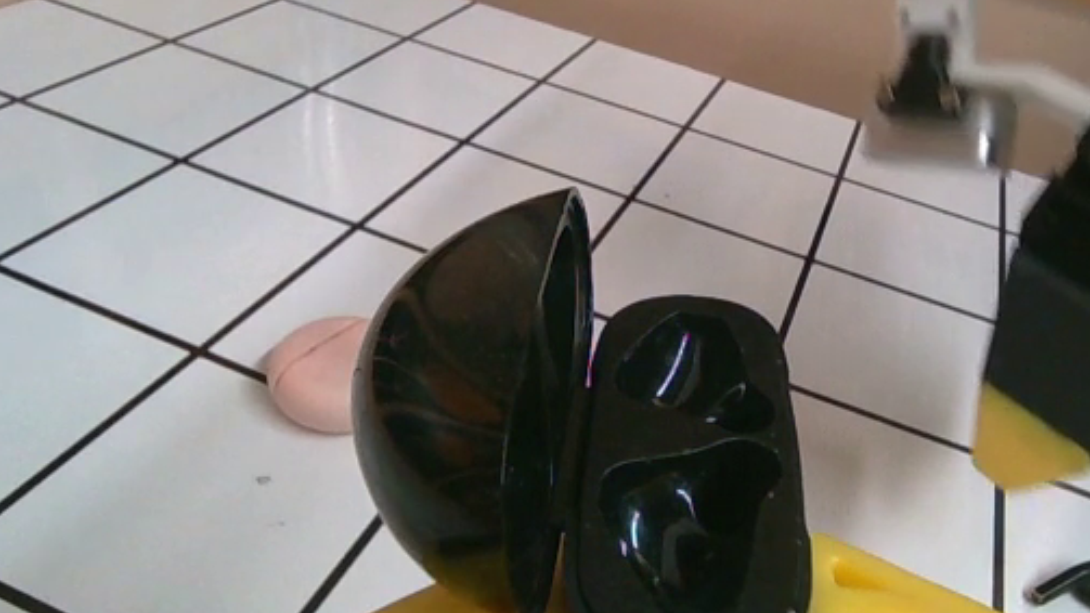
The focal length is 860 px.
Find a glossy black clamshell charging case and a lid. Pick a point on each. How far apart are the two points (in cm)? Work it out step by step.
Glossy black clamshell charging case: at (653, 458), depth ≈ 7.5 cm
Lid: at (475, 349), depth ≈ 6.7 cm
Offset across the image ≈ 1.7 cm
Depth offset = 7.5 − 6.7 = 0.8 cm
Total distance = √(offset across the image² + depth offset²) = √(1.7² + 0.8²) = 1.9 cm
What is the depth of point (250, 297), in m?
0.347
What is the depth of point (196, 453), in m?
0.283
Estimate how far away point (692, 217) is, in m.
0.456
